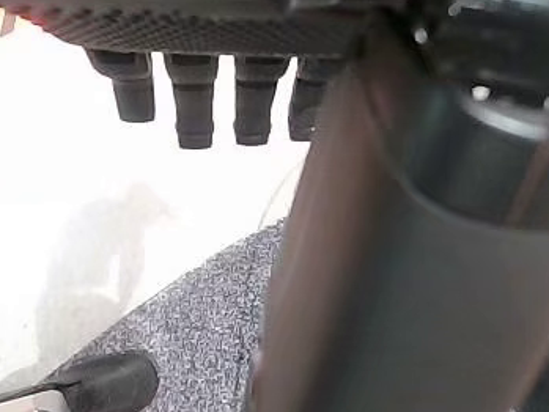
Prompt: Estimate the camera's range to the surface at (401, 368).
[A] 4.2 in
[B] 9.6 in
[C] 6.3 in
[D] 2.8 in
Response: [D]

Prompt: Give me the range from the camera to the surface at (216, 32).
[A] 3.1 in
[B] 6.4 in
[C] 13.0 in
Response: [A]

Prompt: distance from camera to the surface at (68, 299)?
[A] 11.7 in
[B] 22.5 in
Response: [B]

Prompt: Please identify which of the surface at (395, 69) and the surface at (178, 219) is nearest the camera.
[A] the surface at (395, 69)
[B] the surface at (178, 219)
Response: [A]

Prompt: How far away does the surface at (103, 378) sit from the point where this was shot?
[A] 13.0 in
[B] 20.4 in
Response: [B]

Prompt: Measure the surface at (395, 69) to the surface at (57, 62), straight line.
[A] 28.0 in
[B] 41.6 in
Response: [A]

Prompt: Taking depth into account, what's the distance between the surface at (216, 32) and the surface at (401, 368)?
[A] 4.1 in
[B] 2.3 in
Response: [B]

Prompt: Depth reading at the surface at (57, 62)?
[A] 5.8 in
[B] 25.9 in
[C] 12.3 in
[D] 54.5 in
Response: [B]

